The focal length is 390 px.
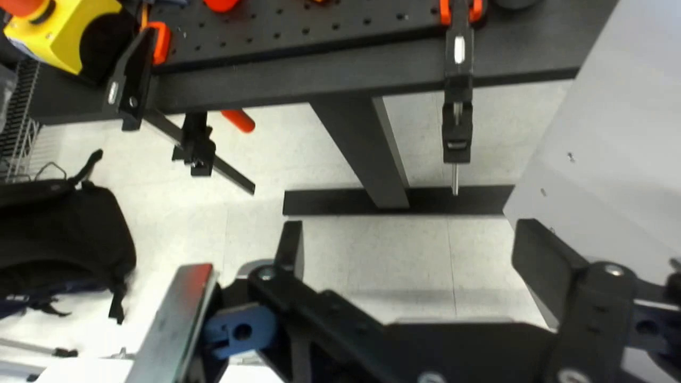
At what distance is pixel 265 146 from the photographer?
1.189 metres

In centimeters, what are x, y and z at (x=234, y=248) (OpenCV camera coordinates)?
(-30.1, 16.0, 111.3)

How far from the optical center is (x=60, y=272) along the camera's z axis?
1.010 metres

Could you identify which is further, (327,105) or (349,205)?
(349,205)

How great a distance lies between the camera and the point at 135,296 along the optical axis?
3.782ft

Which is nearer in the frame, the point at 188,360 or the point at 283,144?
the point at 188,360

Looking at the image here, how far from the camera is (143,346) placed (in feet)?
0.282

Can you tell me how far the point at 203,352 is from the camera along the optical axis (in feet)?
0.297

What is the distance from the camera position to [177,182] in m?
1.232

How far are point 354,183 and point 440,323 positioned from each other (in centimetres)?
98.2

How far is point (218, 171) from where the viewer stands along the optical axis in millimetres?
457

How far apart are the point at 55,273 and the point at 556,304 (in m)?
1.196

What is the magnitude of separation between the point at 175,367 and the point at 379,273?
937mm

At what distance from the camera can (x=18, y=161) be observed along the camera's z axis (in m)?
1.377

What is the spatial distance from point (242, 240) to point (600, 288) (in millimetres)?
1073

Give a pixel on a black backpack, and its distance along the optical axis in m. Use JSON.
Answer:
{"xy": [64, 234], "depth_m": 1.060}

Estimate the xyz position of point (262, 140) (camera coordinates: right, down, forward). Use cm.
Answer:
(-23.9, -16.1, 119.7)
